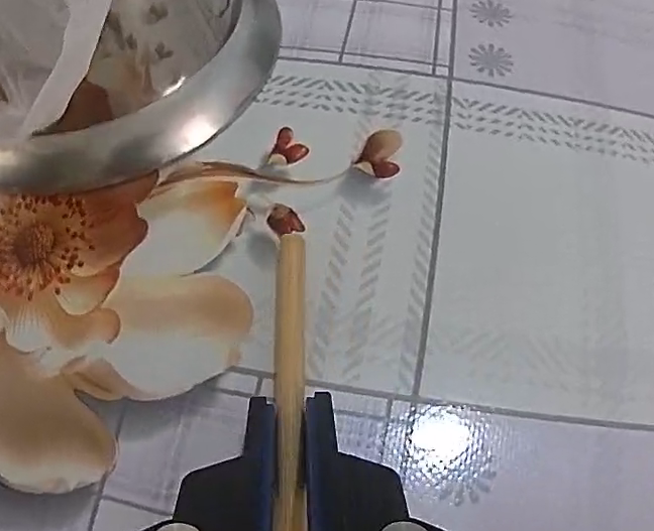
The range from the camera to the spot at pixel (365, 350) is 139 mm.
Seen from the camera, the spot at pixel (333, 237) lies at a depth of 153 mm.
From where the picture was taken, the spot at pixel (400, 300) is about 144 mm away.
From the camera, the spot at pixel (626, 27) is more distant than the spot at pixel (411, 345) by 55 mm.
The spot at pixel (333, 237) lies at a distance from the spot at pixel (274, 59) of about 67 mm.
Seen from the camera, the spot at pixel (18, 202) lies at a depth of 162 mm.
